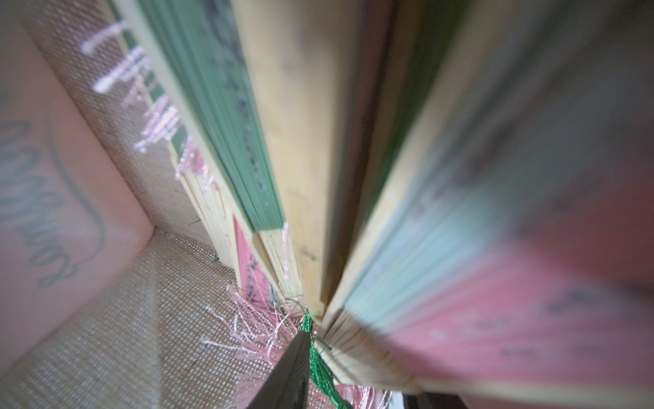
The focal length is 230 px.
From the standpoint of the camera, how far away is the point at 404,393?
0.262ft

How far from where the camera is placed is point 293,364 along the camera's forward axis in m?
0.073

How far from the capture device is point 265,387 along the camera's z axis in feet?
0.209
